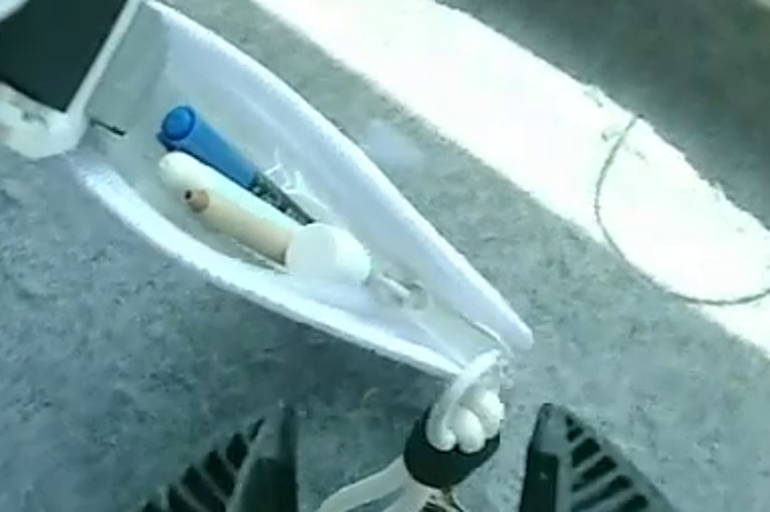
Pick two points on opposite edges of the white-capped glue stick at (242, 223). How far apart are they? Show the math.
True size ≈ 2.6 cm
Edges: (183, 193), (287, 247)
Size in pixels = √((287 − 183)² + (247 − 193)²) = 117 px
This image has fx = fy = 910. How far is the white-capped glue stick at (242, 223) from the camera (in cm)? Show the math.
Distance from the camera = focal length × true size / size in pixels = 910 × 2.6 / 117 = 20.2 cm
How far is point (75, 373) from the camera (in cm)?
36.0
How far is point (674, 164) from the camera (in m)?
0.428
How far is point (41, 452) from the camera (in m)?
0.345
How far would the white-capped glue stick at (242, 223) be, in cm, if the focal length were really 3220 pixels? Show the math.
Distance from the camera = focal length × true size / size in pixels = 3220 × 2.6 / 117 = 71.6 cm
